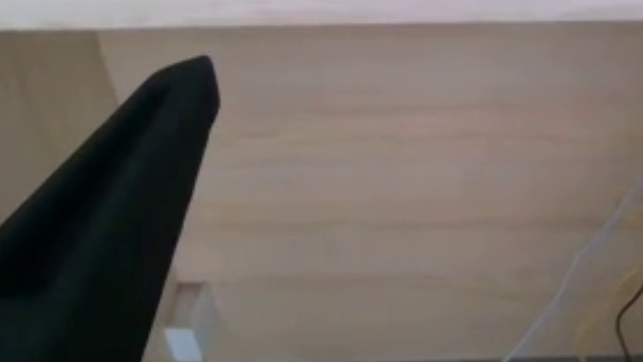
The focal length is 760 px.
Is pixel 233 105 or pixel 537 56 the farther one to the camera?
pixel 233 105

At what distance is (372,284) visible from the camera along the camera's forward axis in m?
1.15

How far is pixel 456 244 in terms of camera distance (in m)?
1.07

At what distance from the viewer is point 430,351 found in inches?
49.28

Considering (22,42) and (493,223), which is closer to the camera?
(22,42)

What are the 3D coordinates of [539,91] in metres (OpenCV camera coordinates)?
(0.256, -0.104, 0.872)

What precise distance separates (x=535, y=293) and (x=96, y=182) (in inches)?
42.95

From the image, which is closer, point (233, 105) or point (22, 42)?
point (22, 42)

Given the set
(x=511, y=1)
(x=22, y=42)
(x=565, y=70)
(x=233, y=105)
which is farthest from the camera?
(x=233, y=105)

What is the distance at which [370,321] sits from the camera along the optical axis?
1.21 meters

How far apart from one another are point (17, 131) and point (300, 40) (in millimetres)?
297

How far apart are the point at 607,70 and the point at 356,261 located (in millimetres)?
463

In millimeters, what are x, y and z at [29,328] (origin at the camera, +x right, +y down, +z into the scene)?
(-28, 14, 83)

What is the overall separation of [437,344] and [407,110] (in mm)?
483

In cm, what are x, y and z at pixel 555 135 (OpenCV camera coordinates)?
(28.8, -5.3, 91.3)

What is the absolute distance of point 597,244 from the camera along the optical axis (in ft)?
3.34

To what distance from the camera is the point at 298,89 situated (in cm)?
91.5

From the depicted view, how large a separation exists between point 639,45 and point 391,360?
0.68 m

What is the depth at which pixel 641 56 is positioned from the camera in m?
0.82

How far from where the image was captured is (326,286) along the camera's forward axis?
3.825 ft

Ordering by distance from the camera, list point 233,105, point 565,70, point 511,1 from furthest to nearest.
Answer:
point 233,105, point 565,70, point 511,1

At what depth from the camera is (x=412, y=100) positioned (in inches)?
35.70

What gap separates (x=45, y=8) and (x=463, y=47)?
586 millimetres
